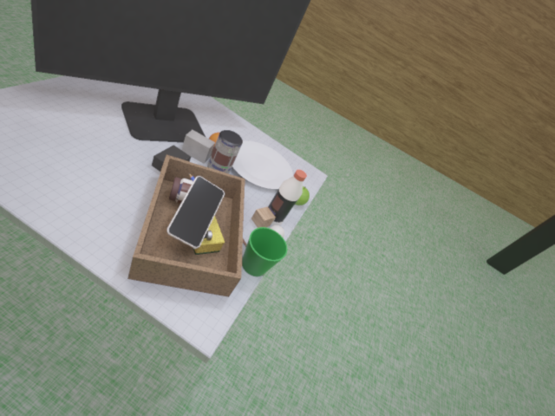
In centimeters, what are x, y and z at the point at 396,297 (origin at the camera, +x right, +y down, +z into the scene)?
(78.7, 59.3, 212.5)

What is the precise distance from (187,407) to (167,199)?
89.9 cm

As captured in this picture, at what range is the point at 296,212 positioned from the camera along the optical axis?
95.2 centimetres

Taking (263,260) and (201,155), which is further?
(201,155)

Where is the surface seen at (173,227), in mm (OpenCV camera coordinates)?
(-207, 39, 638)

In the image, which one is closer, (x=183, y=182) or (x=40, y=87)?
(x=183, y=182)

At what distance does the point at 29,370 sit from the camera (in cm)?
109.9

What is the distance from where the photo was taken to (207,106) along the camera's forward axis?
44.97 inches

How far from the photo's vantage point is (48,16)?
64.9 centimetres

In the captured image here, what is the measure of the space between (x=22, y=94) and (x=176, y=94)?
0.372 meters

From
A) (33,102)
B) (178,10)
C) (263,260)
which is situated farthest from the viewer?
(33,102)

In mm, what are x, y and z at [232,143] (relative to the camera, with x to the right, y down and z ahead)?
(-116, -168, 836)

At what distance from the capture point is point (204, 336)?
1.956 ft

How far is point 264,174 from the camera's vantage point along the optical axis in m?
1.007

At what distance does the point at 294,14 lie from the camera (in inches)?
34.63

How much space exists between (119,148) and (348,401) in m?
1.457

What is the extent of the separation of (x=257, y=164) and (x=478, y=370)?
6.529 ft

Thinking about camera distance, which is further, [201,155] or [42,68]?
[201,155]

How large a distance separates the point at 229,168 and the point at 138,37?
0.376 m

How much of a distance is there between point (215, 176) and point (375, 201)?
227.2 centimetres

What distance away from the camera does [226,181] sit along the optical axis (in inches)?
32.56

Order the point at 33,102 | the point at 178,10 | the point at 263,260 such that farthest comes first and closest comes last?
the point at 33,102 → the point at 178,10 → the point at 263,260

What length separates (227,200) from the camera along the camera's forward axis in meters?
0.860
